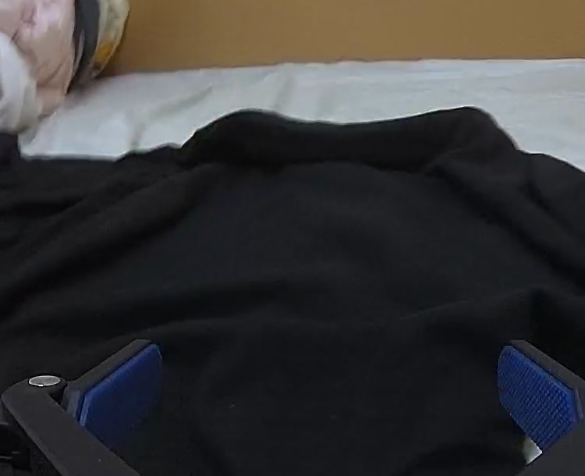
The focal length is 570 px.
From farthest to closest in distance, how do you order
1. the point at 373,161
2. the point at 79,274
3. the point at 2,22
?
the point at 2,22 > the point at 373,161 > the point at 79,274

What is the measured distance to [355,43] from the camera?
0.995 metres

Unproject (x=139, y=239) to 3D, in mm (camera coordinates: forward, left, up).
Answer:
(372, 101, -2)

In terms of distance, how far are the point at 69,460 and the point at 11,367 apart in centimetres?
23.0

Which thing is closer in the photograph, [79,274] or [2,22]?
[79,274]

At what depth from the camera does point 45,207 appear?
46.1cm

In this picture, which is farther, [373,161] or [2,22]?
[2,22]

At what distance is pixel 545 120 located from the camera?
22.37 inches

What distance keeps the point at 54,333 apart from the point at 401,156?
0.264 metres

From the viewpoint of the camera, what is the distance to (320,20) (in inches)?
39.86

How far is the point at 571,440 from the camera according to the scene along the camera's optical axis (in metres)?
0.071

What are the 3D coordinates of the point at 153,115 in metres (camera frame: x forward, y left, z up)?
(0.786, 0.198, 0.170)

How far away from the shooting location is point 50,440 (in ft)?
0.245

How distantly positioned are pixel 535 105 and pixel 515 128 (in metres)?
0.103

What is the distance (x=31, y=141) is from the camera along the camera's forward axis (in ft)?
2.710

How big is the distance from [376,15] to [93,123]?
20.19 inches

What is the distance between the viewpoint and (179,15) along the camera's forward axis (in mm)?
1173
